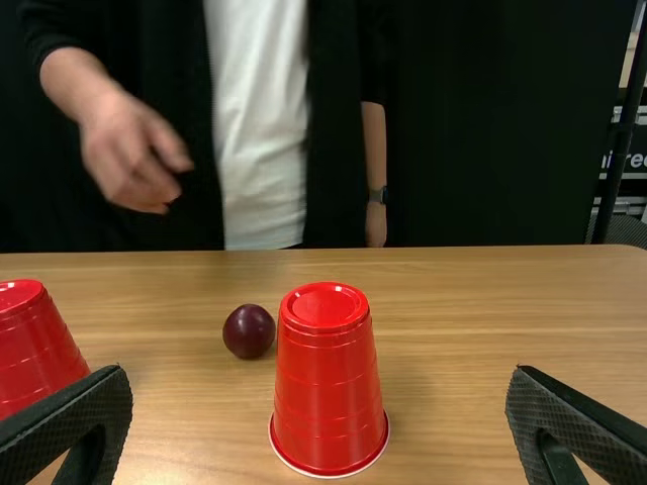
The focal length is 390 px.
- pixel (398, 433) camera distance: 30.1cm
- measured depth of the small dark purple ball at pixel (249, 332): 37.4cm
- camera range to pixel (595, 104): 68.8cm
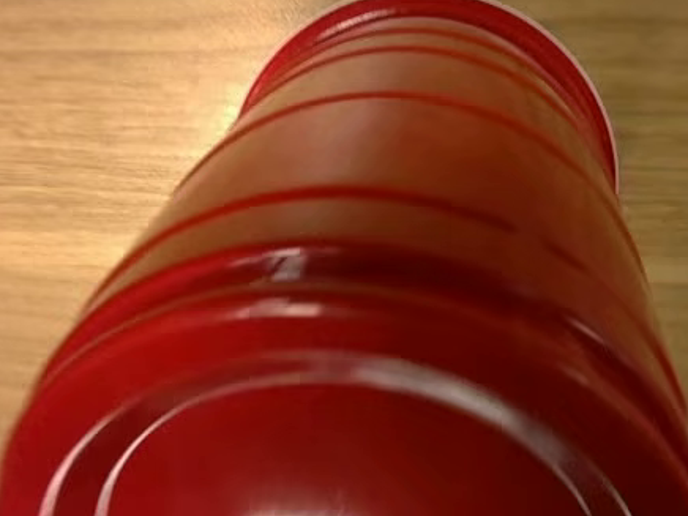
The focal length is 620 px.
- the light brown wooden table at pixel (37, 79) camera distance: 15.4cm
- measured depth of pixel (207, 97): 14.9cm
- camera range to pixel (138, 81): 15.0cm
